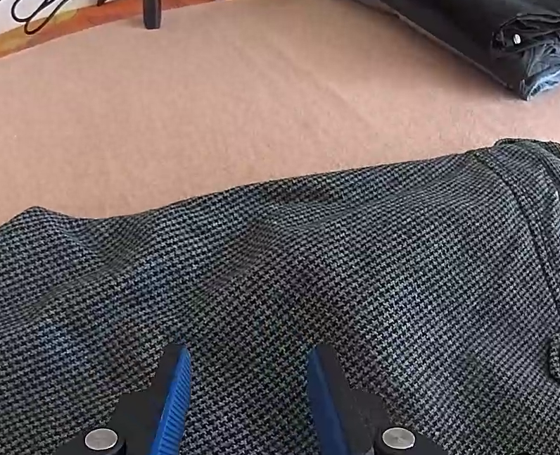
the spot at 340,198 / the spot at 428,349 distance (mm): 77
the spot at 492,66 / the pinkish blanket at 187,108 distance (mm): 251
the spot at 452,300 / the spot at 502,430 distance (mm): 55
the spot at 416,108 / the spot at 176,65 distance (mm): 176
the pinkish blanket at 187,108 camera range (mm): 262
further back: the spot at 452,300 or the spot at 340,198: spot at 340,198
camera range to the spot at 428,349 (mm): 145
